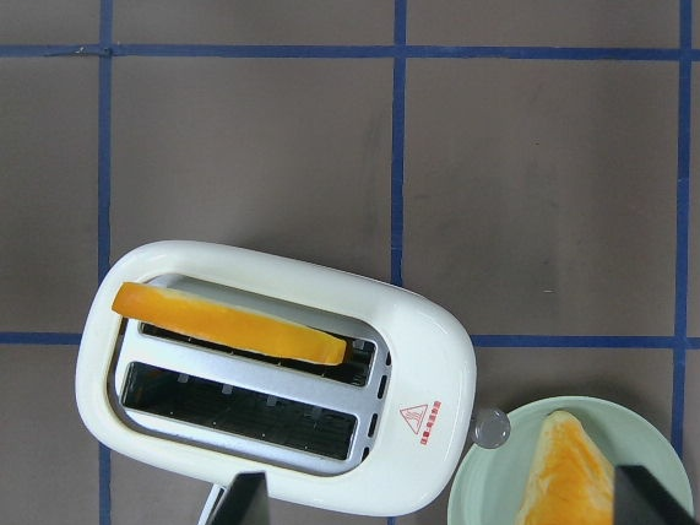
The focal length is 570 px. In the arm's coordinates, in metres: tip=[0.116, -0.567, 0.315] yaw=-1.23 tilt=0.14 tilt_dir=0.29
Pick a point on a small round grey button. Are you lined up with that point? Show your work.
Small round grey button: pixel (489, 428)
Where the gripper would land: (416, 388)
Error right in the picture ≈ 0.043 m
Error up in the picture ≈ -0.028 m
Picture right, in the arm's axes = (cos(yaw), sin(yaw)) = (cos(-1.23), sin(-1.23)) = (0.334, -0.942)
Picture up, in the arm's axes = (-sin(yaw), cos(yaw)) = (0.942, 0.334)
Move = error right · picture right + error up · picture up = 0.043 · (0.334, -0.942) + (-0.028) · (0.942, 0.334) = (-0.012, -0.050) m
Target = tip + move = (0.116, -0.567) + (-0.012, -0.050) = (0.104, -0.617) m
Distance to move = √((-0.012)² + (-0.050)²) = 0.051 m
Lined up (within 0.02 m)? 0.051 ≥ 0.02, so no
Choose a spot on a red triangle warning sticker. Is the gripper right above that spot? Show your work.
Red triangle warning sticker: pixel (417, 415)
Where the gripper would land: (416, 388)
Error right in the picture ≈ 0.000 m
Error up in the picture ≈ -0.014 m
Picture right, in the arm's axes = (cos(yaw), sin(yaw)) = (cos(-1.23), sin(-1.23)) = (0.334, -0.942)
Picture up, in the arm's axes = (-sin(yaw), cos(yaw)) = (0.942, 0.334)
Move = error right · picture right + error up · picture up = 0.000 · (0.334, -0.942) + (-0.014) · (0.942, 0.334) = (-0.013, -0.005) m
Target = tip + move = (0.116, -0.567) + (-0.013, -0.005) = (0.103, -0.572) m
Distance to move = √((-0.013)² + (-0.005)²) = 0.014 m
Lined up (within 0.02 m)? 0.014 < 0.02, so yes
